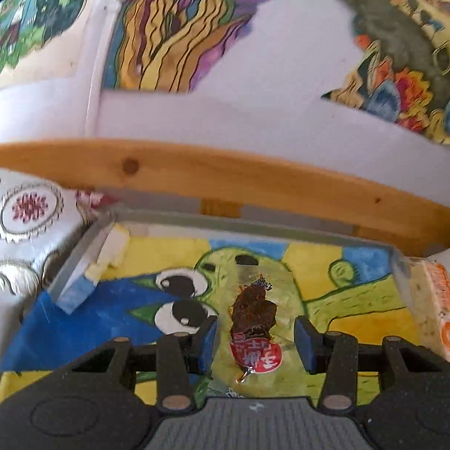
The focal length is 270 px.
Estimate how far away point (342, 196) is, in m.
0.292
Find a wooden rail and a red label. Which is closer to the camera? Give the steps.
Wooden rail: pixel (218, 174), depth ~ 27.6 cm
Red label: pixel (257, 356), depth ~ 13.7 cm
Comparison: 13.7 < 27.6
Closer to the camera: red label
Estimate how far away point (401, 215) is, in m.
0.304
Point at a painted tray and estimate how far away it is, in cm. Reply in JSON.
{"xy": [366, 295], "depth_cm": 27.7}
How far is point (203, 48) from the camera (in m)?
0.260
